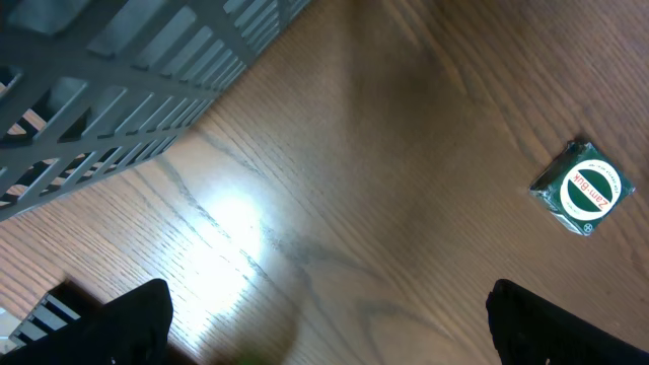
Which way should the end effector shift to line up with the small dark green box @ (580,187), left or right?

right

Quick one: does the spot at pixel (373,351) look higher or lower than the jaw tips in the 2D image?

lower

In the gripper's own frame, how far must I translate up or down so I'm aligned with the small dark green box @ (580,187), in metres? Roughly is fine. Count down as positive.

0.06

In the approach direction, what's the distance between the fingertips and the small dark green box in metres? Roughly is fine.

0.20

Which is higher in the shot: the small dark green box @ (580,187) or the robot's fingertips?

the small dark green box @ (580,187)

